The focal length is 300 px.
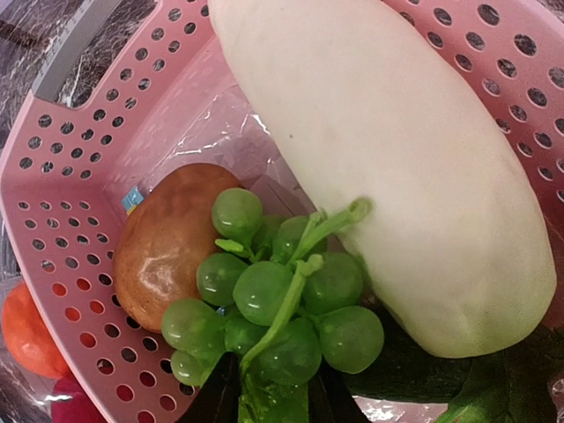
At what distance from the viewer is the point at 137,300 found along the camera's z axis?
117 mm

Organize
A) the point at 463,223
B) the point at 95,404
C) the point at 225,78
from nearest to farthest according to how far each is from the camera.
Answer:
1. the point at 463,223
2. the point at 95,404
3. the point at 225,78

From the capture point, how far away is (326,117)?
0.270 ft

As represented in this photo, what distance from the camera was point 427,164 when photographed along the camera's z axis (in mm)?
65

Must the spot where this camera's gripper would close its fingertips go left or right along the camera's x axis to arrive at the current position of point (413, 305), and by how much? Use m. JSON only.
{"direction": "right", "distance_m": 0.039}

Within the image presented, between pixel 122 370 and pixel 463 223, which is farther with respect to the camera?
pixel 122 370

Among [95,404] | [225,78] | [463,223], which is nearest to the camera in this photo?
[463,223]

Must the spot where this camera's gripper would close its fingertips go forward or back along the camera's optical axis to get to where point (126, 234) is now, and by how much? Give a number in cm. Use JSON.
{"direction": "forward", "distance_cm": 3.0}

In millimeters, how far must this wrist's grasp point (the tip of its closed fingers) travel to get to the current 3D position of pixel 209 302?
31

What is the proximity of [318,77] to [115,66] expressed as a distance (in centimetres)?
12.3

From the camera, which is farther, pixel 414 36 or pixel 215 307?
pixel 215 307

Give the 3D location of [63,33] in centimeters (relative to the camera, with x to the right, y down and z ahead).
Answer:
(-10.6, -9.0, 10.8)

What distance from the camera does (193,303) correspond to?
3.65 inches

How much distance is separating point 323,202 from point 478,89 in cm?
8.4

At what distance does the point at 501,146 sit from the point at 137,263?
0.130m

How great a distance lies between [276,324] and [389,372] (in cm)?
5.3

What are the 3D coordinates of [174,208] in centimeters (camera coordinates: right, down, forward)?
(-3.9, -0.1, 11.4)

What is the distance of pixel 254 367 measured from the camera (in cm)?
7.5

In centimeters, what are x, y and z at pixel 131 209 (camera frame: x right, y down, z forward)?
(-9.0, -0.2, 17.6)

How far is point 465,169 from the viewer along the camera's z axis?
6.0 centimetres

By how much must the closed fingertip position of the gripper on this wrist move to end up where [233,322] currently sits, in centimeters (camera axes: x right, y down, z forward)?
(-1.2, -1.9, -0.8)

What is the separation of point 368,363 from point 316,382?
16 mm

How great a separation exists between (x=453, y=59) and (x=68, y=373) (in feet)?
0.818

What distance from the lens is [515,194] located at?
0.179 feet

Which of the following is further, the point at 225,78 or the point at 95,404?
the point at 225,78

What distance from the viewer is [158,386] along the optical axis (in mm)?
119

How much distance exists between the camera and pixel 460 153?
0.199 ft
